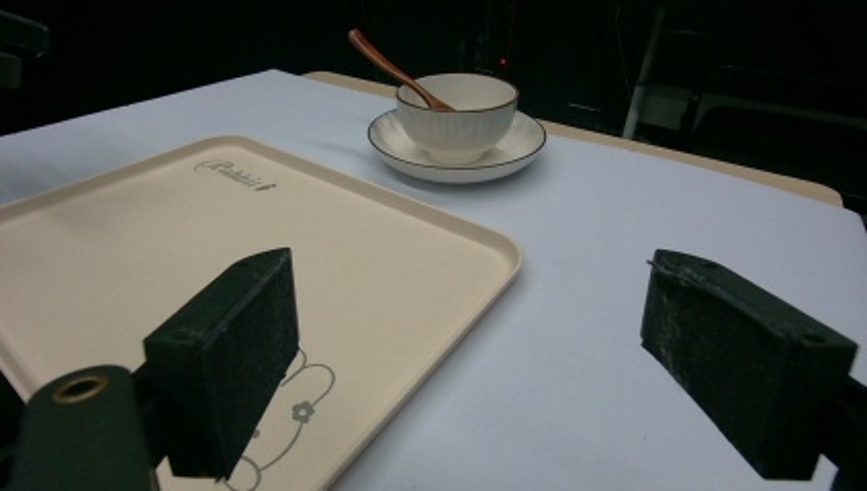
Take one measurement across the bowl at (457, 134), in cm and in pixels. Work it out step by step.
Actual size ~ 10.2 cm
Edge pixels: (399, 119), (512, 119)
Size in pixels = 512 - 399 = 113 px
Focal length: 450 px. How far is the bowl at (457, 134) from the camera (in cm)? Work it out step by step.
Depth = focal length * actual size / size in pixels = 450 * 10.2 / 113 = 40.6 cm
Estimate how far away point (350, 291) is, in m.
0.30
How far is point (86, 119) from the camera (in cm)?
55.3
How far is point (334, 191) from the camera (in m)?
0.41
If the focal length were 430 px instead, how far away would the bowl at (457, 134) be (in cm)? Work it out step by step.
Depth = focal length * actual size / size in pixels = 430 * 10.2 / 113 = 38.8 cm
